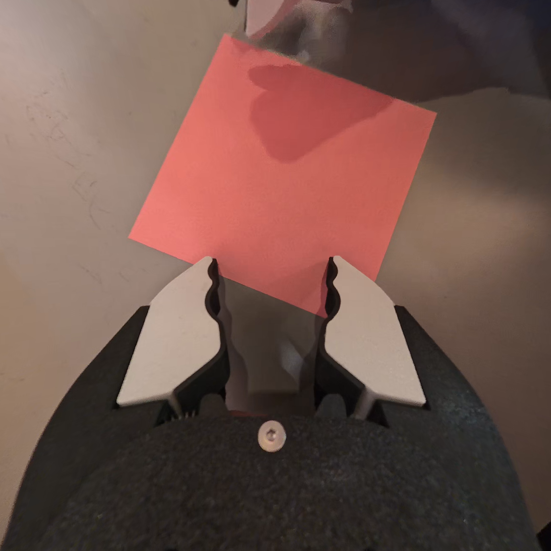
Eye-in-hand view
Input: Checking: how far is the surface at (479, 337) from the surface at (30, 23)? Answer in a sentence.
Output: The distance from the surface at (479, 337) to the surface at (30, 23) is 36.1 cm.
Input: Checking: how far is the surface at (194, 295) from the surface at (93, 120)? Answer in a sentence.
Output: The distance from the surface at (194, 295) to the surface at (93, 120) is 15.3 cm.
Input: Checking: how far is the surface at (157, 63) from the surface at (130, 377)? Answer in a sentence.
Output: The distance from the surface at (157, 63) to the surface at (130, 377) is 20.0 cm.
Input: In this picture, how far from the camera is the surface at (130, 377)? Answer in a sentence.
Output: In this image, the depth of the surface at (130, 377) is roughly 6.4 cm.
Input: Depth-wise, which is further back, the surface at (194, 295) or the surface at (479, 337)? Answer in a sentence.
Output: Between the surface at (194, 295) and the surface at (479, 337), the one lying at greater depth is the surface at (479, 337).
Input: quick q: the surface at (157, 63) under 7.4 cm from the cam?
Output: no
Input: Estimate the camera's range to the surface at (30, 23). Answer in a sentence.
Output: The surface at (30, 23) lies at roughly 15.9 cm from the camera.
